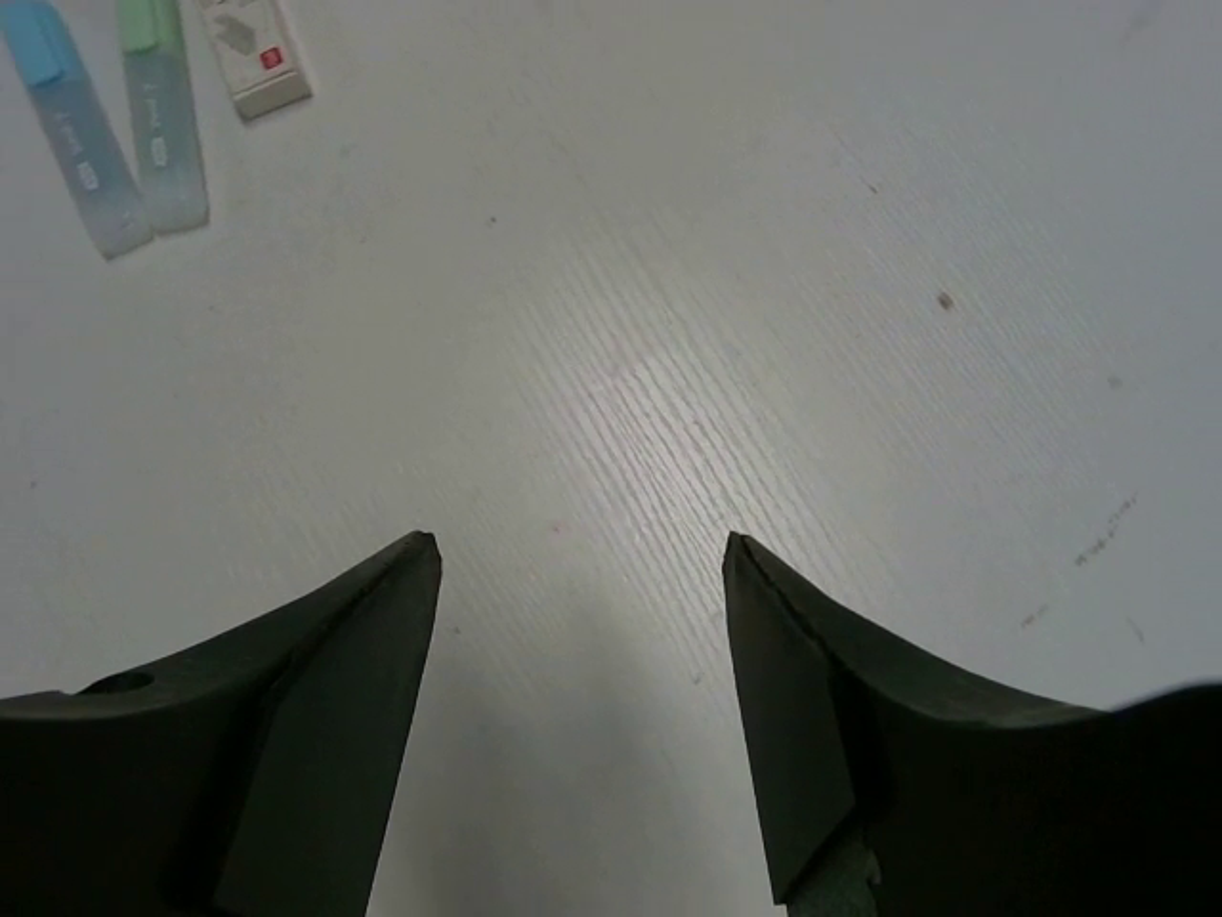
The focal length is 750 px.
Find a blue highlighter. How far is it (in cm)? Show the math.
Location: (79, 132)
Opposite edges: (47, 134), (103, 110)
Size in pixels = √((103 − 47)² + (134 − 110)²) = 61 px
Real size ≈ 2.5 cm
Distance = focal length × real size / size in pixels = 750 × 2.5 / 61 = 30.7 cm
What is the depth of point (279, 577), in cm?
28.1
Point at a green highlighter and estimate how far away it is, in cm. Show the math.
Location: (149, 27)
Opposite edges: (132, 118), (194, 109)
Size in pixels = √((194 − 132)² + (118 − 109)²) = 63 px
Real size ≈ 2.7 cm
Distance = focal length × real size / size in pixels = 750 × 2.7 / 63 = 32.1 cm
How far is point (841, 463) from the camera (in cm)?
28.9
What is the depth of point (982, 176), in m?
0.310
